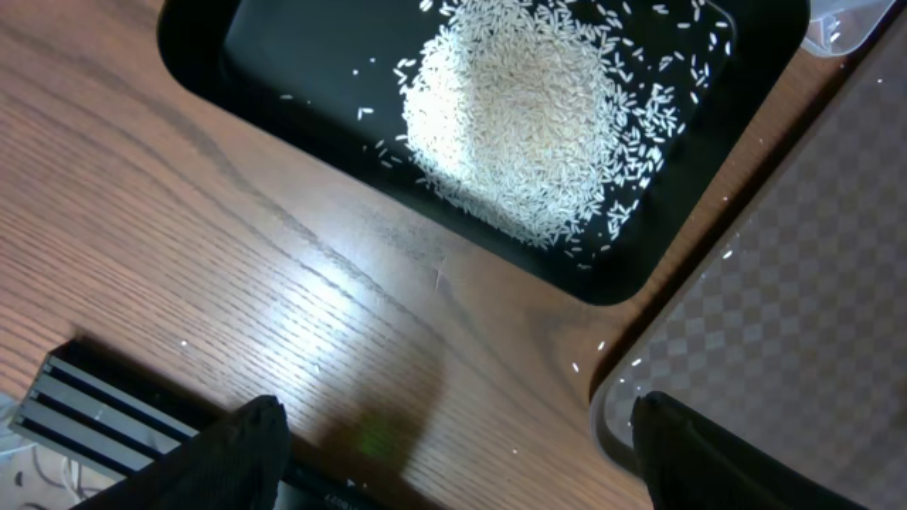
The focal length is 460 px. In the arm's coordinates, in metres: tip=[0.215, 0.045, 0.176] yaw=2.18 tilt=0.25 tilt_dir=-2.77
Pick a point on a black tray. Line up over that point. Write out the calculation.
Black tray: pixel (252, 51)
Going straight down, the gripper lands at: (436, 244)
Gap right in the image: about -0.099 m
Gap up in the image: about 0.108 m
Image right, in the arm's axes = (cos(yaw), sin(yaw)) = (cos(2.18), sin(2.18)) = (-0.572, 0.820)
Image up, in the arm's axes = (-sin(yaw), cos(yaw)) = (-0.820, -0.572)
Move = gap right * image right + gap up * image up = -0.099 * (-0.572, 0.820) + 0.108 * (-0.820, -0.572) = (-0.032, -0.143) m
New position = tip + move = (0.215, 0.045) + (-0.032, -0.143) = (0.183, -0.098) m
Distance to move = sqrt((-0.032)^2 + (-0.143)^2) = 0.147 m
Lined up before the move (within 0.02 m)? 0.147 >= 0.02, so no
